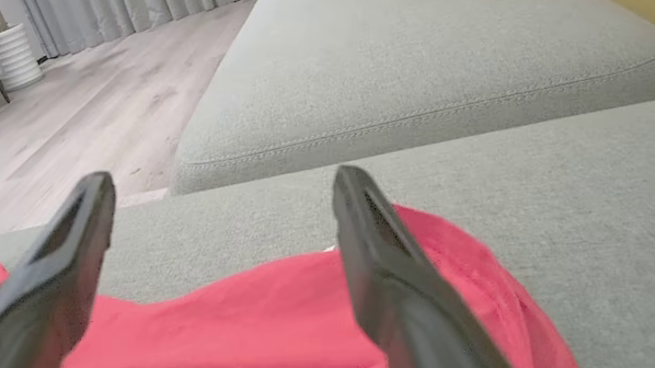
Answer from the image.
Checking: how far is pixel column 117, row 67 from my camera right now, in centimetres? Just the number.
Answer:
277.9
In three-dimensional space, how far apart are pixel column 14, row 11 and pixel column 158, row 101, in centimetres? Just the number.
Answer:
228.4
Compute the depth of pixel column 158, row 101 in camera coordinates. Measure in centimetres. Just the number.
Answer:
201.7
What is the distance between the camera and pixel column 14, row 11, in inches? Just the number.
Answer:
135.2
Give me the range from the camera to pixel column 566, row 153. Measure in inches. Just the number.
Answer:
14.1
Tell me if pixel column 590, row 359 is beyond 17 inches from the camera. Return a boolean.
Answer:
False
